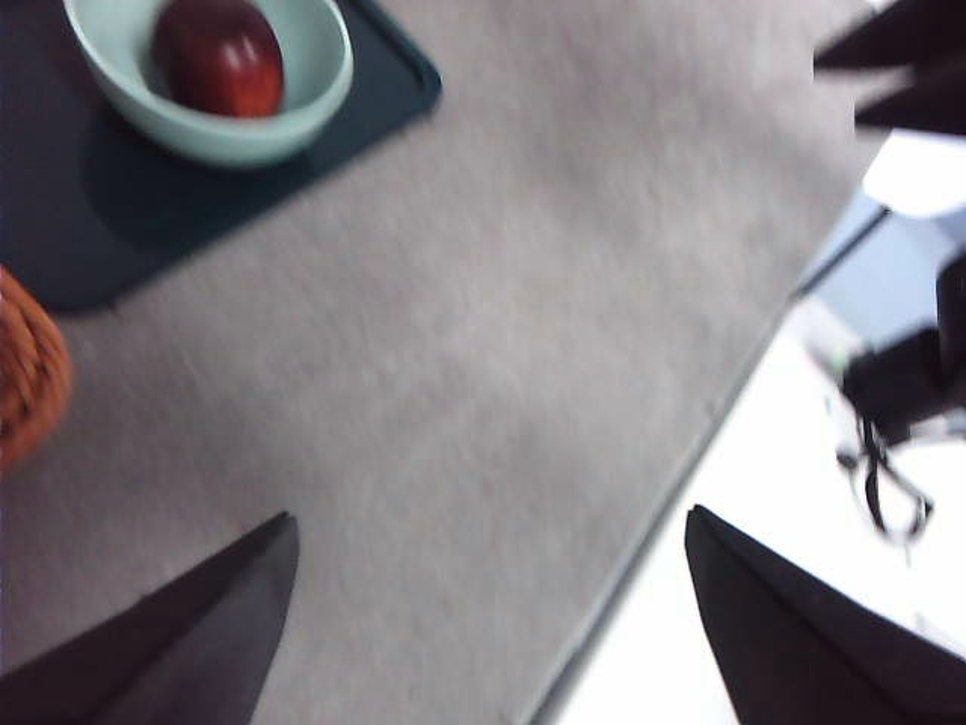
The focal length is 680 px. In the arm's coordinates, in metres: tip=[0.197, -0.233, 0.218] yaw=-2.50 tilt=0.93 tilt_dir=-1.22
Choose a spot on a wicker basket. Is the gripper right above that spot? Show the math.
Wicker basket: at (35, 361)
Where the gripper would land: (322, 660)
Gap right in the picture: about -0.115 m
Gap up in the picture: about 0.077 m
Picture right, in the arm's axes = (cos(yaw), sin(yaw)) = (cos(-2.50), sin(-2.50)) = (-0.801, -0.598)
Picture up, in the arm's axes = (-sin(yaw), cos(yaw)) = (0.598, -0.801)
Move = gap right * picture right + gap up * picture up = -0.115 * (-0.801, -0.598) + 0.077 * (0.598, -0.801) = (0.138, 0.007) m
Target = tip + move = (0.197, -0.233) + (0.138, 0.007) = (0.335, -0.226) m
Length of the move = sqrt(0.138^2 + 0.007^2) = 0.138 m
Lined up (within 0.02 m)? 0.138 >= 0.02, so no
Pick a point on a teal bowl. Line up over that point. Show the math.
Teal bowl: at (112, 29)
Where the gripper would land: (322, 660)
Gap right in the picture: about -0.140 m
Gap up in the picture: about 0.264 m
Picture right, in the arm's axes = (cos(yaw), sin(yaw)) = (cos(-2.50), sin(-2.50)) = (-0.801, -0.598)
Picture up, in the arm's axes = (-sin(yaw), cos(yaw)) = (0.598, -0.801)
Move = gap right * picture right + gap up * picture up = -0.140 * (-0.801, -0.598) + 0.264 * (0.598, -0.801) = (0.270, -0.128) m
Target = tip + move = (0.197, -0.233) + (0.270, -0.128) = (0.467, -0.361) m
Length of the move = sqrt(0.270^2 + (-0.128)^2) = 0.299 m
Already lined up (within 0.02 m)? 0.299 >= 0.02, so no
